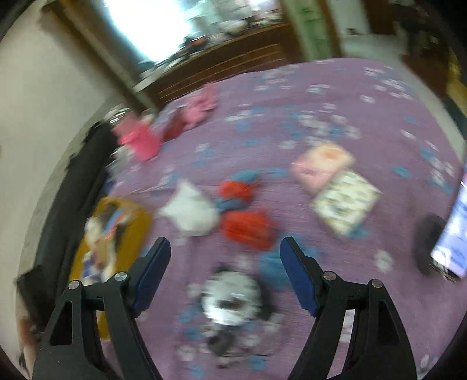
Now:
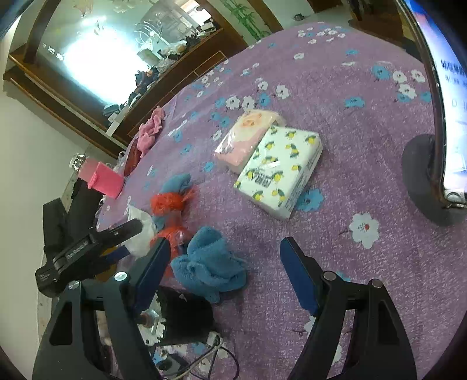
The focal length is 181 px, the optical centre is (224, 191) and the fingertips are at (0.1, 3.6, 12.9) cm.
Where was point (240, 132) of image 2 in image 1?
[321, 160]
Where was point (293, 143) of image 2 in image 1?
[364, 192]
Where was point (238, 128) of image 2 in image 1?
[319, 155]
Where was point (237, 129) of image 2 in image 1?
[318, 156]
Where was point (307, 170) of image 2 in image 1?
[366, 214]
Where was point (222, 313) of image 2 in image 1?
[280, 298]
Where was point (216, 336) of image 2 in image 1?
[279, 315]
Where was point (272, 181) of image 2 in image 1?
[344, 214]
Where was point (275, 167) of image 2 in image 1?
[347, 204]
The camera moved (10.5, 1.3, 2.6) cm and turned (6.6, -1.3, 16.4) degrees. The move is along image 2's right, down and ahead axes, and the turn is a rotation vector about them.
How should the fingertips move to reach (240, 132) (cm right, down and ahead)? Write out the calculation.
Match in image 1: (321, 160)
Lens distortion: too large to triangulate
Depth by eye ≈ 19.7 cm
Right of the camera ≈ 1.7 cm
Down from the camera ≈ -6.7 cm
From the fingertips = (right, down, depth) - fingertips = (1.7, -6.7, 19.7) - (0.1, 3.6, 12.9) = (1.6, -10.3, 6.8) cm
Would closing now pinch that exact spot? no
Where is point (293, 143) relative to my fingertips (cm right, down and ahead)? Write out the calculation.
Match in image 1: (364, 192)
Lens distortion: too large to triangulate
Depth by eye ≈ 14.3 cm
Right of the camera ≈ 5.9 cm
Down from the camera ≈ -4.1 cm
From the fingertips = (right, down, depth) - fingertips = (5.9, -4.1, 14.3) - (0.1, 3.6, 12.9) = (5.8, -7.7, 1.4) cm
Would closing now pinch that exact spot? no
